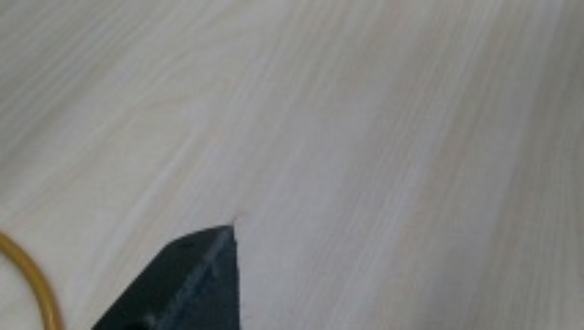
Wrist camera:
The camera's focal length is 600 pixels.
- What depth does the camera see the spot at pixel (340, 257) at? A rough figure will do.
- 20 centimeters
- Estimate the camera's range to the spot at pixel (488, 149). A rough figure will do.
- 23 centimeters
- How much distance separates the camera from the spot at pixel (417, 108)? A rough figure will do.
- 25 centimeters
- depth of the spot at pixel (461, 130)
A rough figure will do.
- 24 centimeters
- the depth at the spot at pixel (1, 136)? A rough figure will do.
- 25 centimeters
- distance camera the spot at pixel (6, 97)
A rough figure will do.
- 27 centimeters
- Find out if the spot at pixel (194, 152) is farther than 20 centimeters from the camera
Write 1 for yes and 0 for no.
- 1
